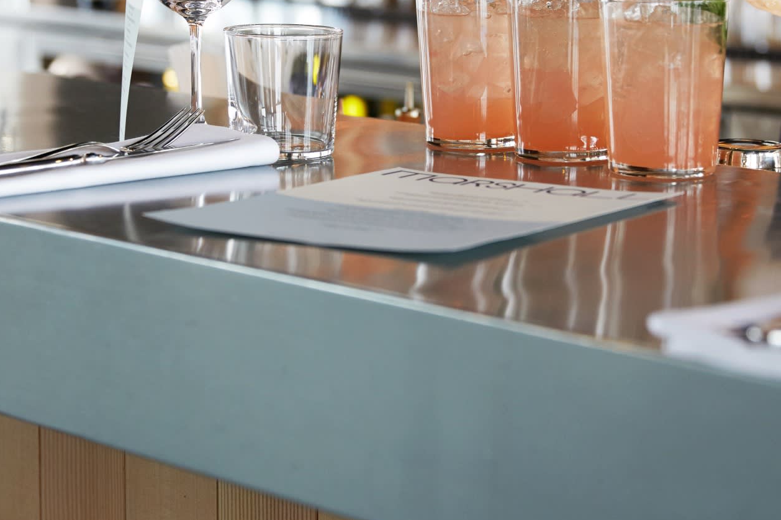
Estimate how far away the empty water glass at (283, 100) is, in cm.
110.8
